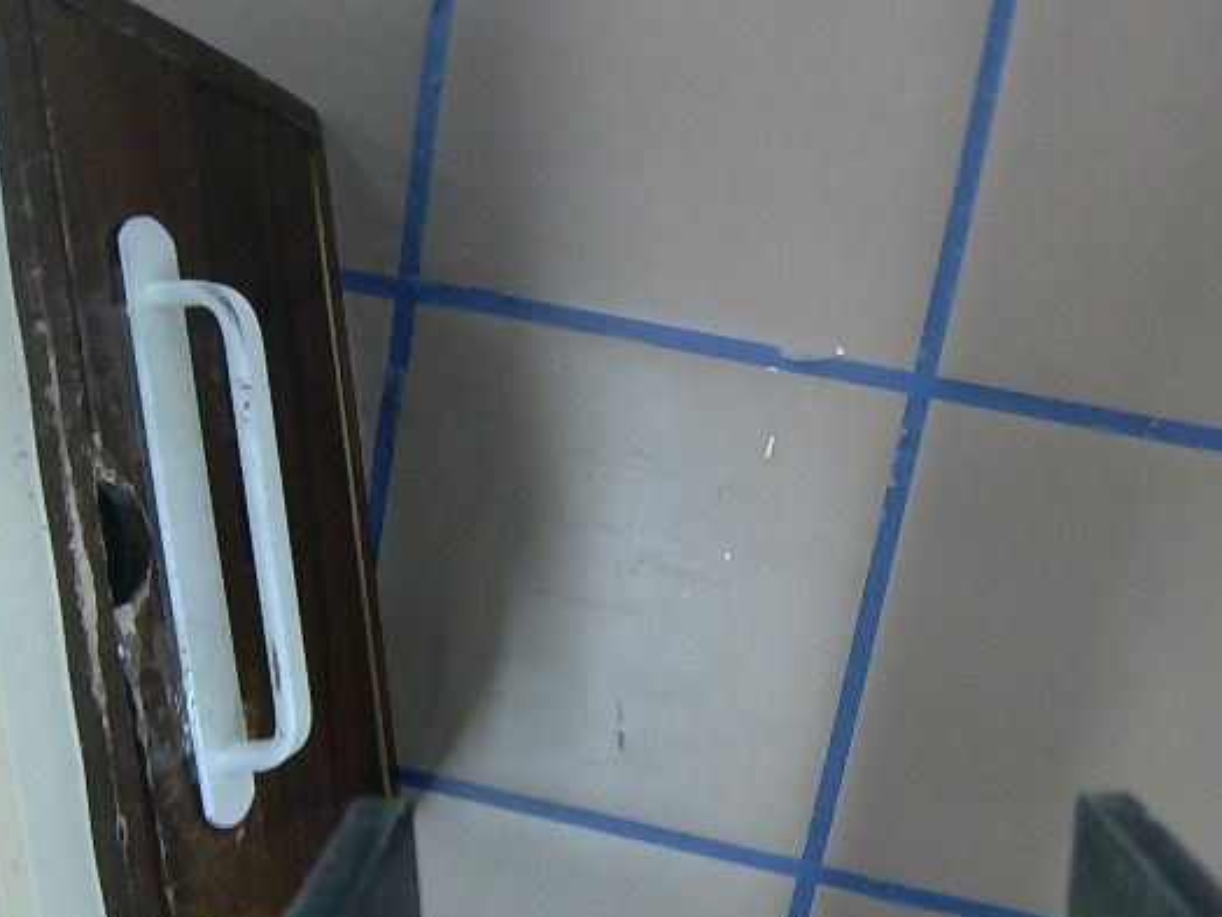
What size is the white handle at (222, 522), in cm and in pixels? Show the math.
Physical size ≈ 16.0 cm
Endpoints: (188, 281), (258, 770)
Size in the image = sqrt((258 - 188)^2 + (770 - 281)^2) = 494 px
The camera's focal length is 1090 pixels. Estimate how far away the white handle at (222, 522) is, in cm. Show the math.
Depth = focal length * physical size / size in the image = 1090 * 16.0 / 494 = 35.3 cm
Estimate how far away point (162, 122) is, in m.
0.367
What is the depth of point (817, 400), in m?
0.481
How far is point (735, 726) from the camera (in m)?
0.511
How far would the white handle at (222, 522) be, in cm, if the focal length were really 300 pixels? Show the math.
Depth = focal length * physical size / size in the image = 300 * 16.0 / 494 = 9.7 cm
